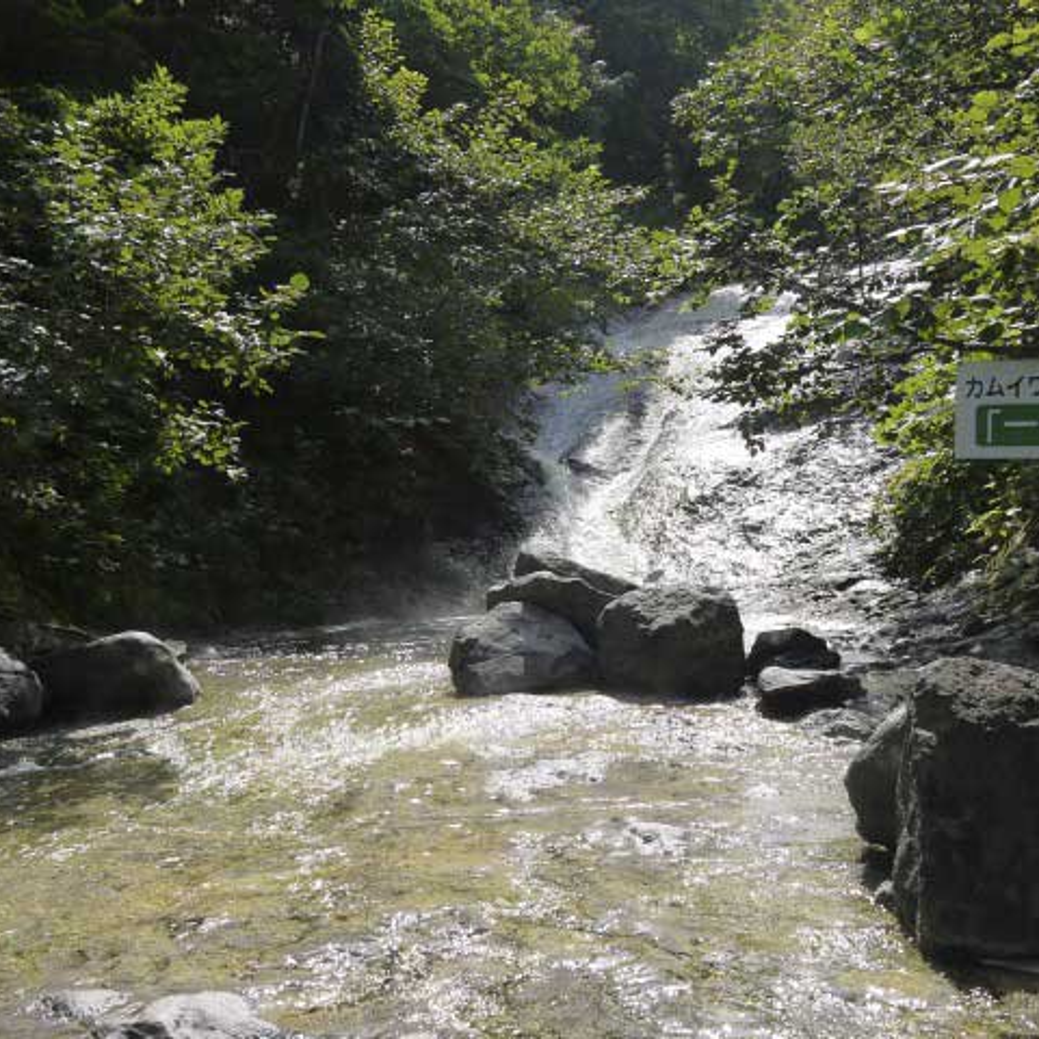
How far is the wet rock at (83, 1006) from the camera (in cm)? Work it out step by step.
Opposite edges: (37, 1000), (127, 1006)
Physical span ≈ 31.7 cm
Apparent span = √((127 − 37)² + (1006 − 1000)²) = 90 px
Focal length ≈ 1150 px
Depth = focal length × physical span / apparent span = 1150 × 31.7 / 90 = 405.1 cm
